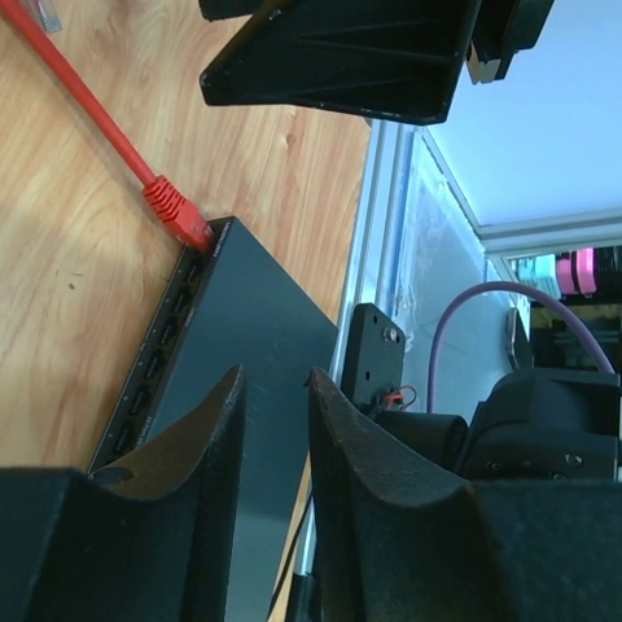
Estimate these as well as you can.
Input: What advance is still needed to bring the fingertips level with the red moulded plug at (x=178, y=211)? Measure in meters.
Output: 0.080 meters.
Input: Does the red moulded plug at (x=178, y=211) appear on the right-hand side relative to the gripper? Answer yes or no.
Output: No.
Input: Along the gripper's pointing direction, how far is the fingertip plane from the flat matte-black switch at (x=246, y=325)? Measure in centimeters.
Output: 5.7 centimeters.
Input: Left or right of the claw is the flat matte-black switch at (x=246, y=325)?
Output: Left.
